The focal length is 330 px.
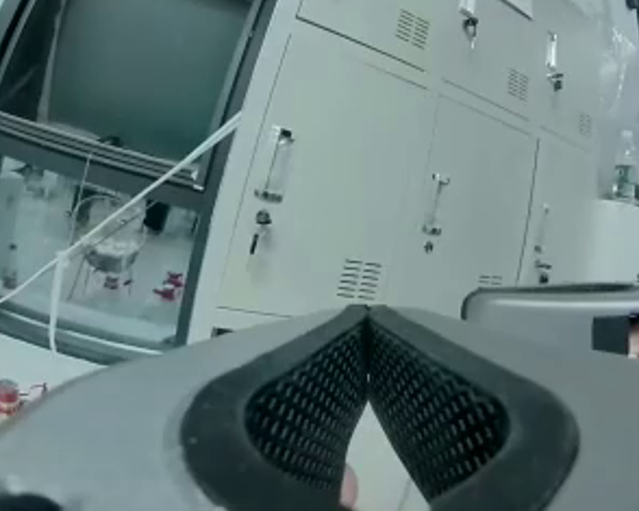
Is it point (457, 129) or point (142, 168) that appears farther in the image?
point (142, 168)

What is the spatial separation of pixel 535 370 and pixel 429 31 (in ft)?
2.005

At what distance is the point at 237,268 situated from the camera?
48.3 centimetres

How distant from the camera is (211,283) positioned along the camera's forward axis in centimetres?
47.8

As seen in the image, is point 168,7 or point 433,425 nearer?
point 433,425

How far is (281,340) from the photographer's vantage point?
0.338 feet

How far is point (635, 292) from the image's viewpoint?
0.386 feet

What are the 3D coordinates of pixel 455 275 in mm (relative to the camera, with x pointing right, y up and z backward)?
(252, -46, -603)

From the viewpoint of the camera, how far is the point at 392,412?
0.109 meters

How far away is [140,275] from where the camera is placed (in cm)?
163.0

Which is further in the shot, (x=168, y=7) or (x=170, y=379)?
(x=168, y=7)

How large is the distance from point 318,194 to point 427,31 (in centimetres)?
36.9

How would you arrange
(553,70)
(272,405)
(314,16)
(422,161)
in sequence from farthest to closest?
(553,70), (422,161), (314,16), (272,405)

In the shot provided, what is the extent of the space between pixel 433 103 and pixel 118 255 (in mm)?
1626

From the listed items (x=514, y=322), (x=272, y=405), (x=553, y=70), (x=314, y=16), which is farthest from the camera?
(x=553, y=70)

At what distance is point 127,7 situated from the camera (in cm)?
94.1

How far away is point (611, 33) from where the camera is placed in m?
0.717

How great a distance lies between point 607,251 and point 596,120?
1.238 ft

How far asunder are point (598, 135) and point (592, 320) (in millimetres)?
956

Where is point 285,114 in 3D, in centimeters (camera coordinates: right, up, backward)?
(-5.4, 20.2, -44.8)

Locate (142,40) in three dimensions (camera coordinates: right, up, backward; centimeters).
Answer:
(-71.4, 75.9, -100.3)

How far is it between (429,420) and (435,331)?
0.087ft

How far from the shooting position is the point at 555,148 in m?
0.636
